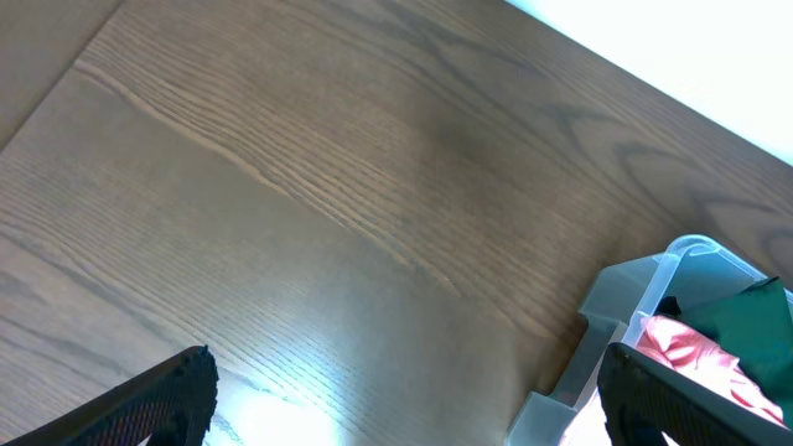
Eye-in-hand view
Input: Please find the distance between the pink garment located at 673,342 and the gripper's fingertips.
Output: 13.6 inches.
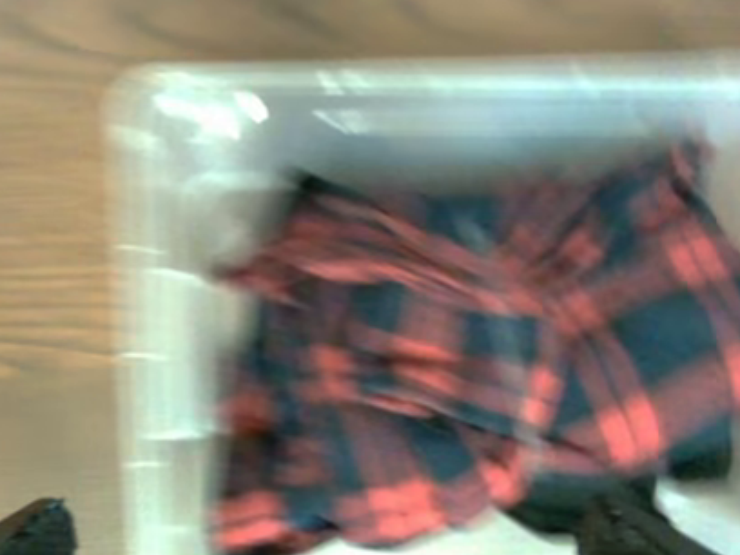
Input: Please find the distance between the dark garment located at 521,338 and the gripper's fingertips.
Output: 9.4 inches.
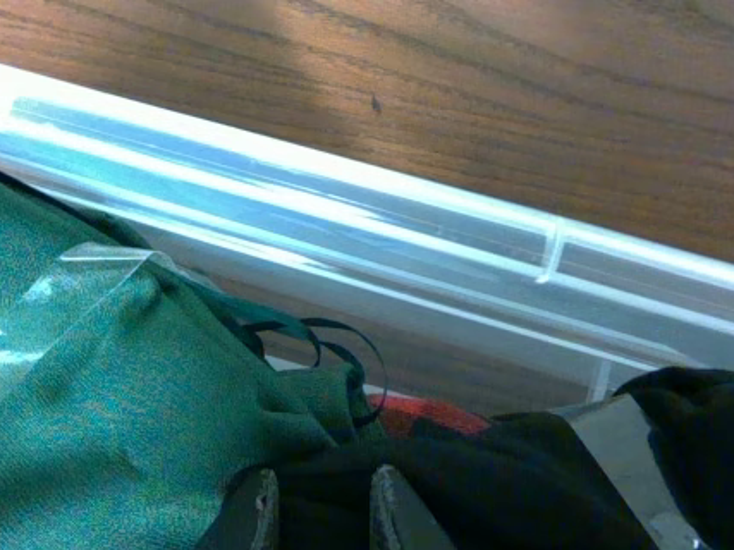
Input: Please find the distance between the green garment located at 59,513 and the gripper's fingertips.
Output: 2.0 inches.
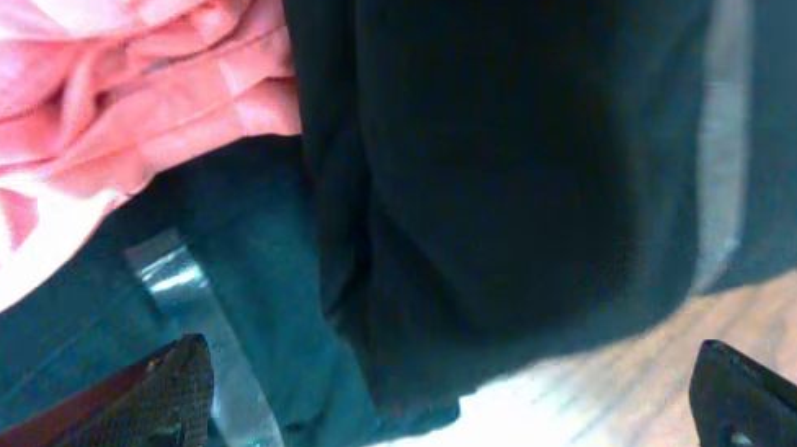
Input: Please find the distance between the pink garment located at 113,67 and the gripper's fingertips.
Output: 3.5 inches.
